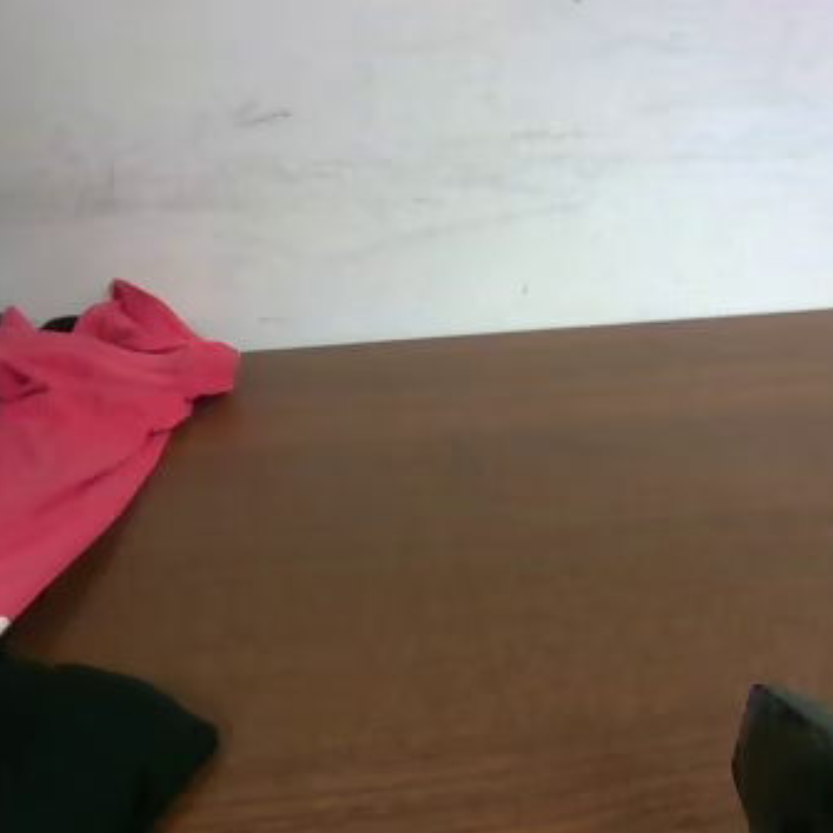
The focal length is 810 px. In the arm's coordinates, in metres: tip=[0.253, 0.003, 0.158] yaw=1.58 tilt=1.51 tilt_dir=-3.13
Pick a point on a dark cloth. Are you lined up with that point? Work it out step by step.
Dark cloth: at (85, 752)
Where the gripper would land, going straight down: below the picture
Error right in the picture ~ -0.104 m
Error up in the picture ~ 0.125 m
Picture right, in the arm's axes = (cos(yaw), sin(yaw)) = (cos(1.58), sin(1.58)) = (-0.009, 1.000)
Picture up, in the arm's axes = (-sin(yaw), cos(yaw)) = (-1.000, -0.009)
Move = error right * picture right + error up * picture up = -0.104 * (-0.009, 1.000) + 0.125 * (-1.000, -0.009) = (-0.124, -0.105) m
Target = tip + move = (0.253, 0.003) + (-0.124, -0.105) = (0.129, -0.102) m
Length of the move = sqrt((-0.124)**2 + (-0.105)**2) = 0.162 m
Lined up (within 0.02 m)? 0.162 >= 0.02, so no
